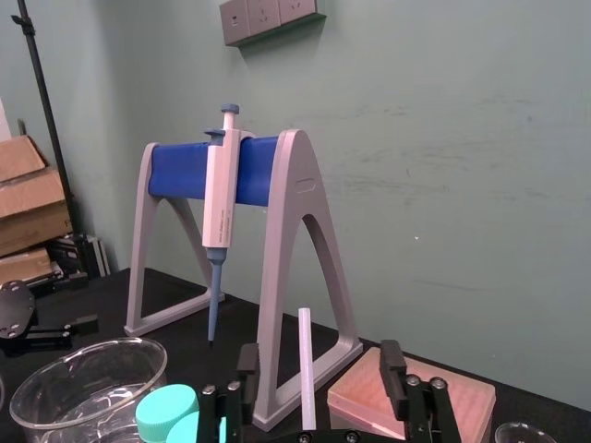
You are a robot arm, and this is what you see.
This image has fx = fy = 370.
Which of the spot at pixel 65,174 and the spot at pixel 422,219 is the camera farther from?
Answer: spot at pixel 65,174
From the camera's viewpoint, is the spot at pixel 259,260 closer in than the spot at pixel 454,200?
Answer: no
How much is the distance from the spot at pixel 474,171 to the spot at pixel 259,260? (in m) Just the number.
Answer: 0.573
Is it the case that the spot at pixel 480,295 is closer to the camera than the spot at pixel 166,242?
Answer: yes
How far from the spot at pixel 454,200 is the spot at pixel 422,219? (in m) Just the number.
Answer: 0.069
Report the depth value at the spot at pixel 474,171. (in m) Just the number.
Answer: 0.599
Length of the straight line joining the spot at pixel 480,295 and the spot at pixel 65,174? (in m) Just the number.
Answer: 1.122
